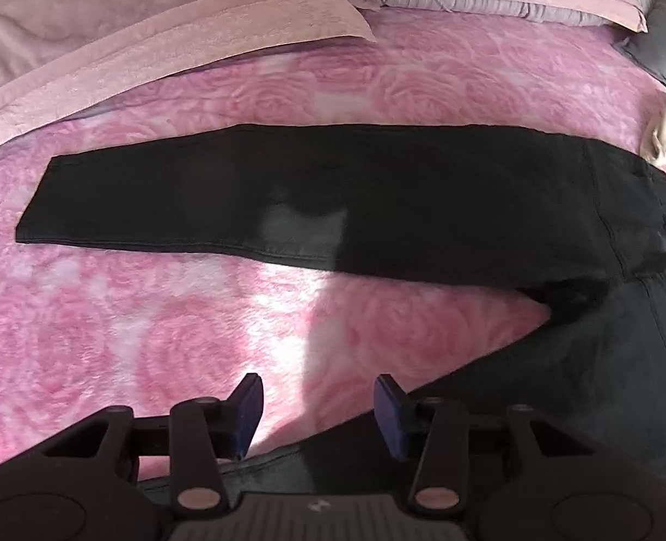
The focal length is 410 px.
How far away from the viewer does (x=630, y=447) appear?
0.270 meters

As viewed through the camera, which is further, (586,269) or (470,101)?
(470,101)

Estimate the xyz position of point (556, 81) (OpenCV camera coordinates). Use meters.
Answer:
(0.374, -0.316, 0.544)

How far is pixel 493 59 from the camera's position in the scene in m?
0.556

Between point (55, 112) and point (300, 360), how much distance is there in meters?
0.489

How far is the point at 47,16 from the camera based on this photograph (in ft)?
1.264

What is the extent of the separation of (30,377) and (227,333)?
0.214m

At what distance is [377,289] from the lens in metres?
0.366

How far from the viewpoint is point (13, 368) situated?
30.6cm

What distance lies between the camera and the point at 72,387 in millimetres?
304

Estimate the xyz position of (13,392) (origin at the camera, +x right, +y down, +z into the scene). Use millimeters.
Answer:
(-317, 119, 294)

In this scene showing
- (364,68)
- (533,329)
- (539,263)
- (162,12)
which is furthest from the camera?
(364,68)

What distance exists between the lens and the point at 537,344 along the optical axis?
311 millimetres

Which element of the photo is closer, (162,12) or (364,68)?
(162,12)

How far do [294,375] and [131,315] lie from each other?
16.5 centimetres

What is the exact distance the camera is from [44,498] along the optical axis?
4.7 cm

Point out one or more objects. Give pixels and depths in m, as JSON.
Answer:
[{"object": "pink rose-patterned bedspread", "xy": [108, 329], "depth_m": 0.335}]

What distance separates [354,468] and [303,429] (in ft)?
0.169
